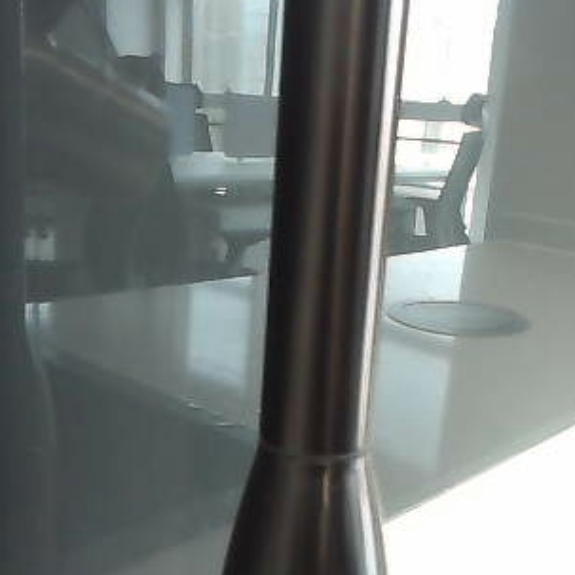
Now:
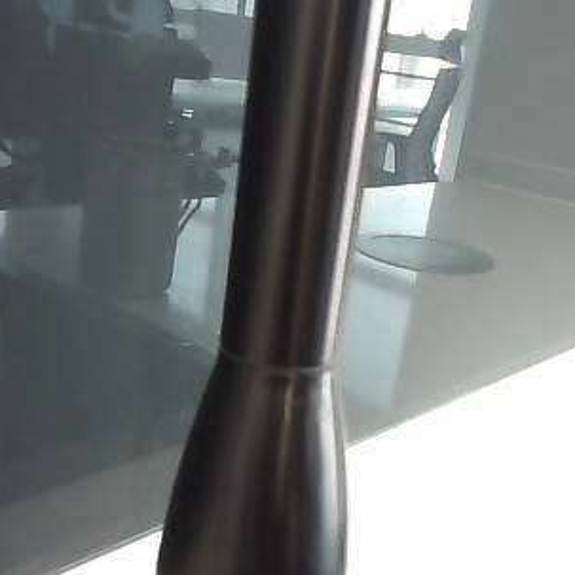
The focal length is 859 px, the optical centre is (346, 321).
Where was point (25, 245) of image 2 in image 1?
[72, 334]
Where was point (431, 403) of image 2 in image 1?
[473, 464]
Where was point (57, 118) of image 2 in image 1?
[99, 211]
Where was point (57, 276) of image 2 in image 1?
[103, 362]
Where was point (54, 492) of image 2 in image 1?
out of view
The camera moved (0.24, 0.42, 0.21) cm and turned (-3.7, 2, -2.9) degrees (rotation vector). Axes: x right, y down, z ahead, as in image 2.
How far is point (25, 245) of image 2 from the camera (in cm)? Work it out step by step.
Same point in image 1: (72, 334)
Lens distortion: small
With the camera's turn undone = (72, 334) rotated by (3.7, -2, 2.9) degrees = (39, 263)
Shift in y = 263 - 245 = 18 px
Pixels from centre = 263 - 321 = -58 px
Depth = (focal length * move down - pixels from centre * move ahead) / shift = (859 * 0.42 - (-58) * 0.21) / 18 = (360.78 - (-12.18)) / 18 = 372.96 / 18 = 20.7 cm
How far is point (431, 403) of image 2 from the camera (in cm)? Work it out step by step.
Same point in image 1: (473, 464)
Lens distortion: small
With the camera's turn undone = (473, 464) rotated by (3.7, -2, 2.9) degrees = (436, 412)
Shift in y = 412 - 403 = 9 px, too small to triangulate
Depth by eye ≈ 37.6 cm
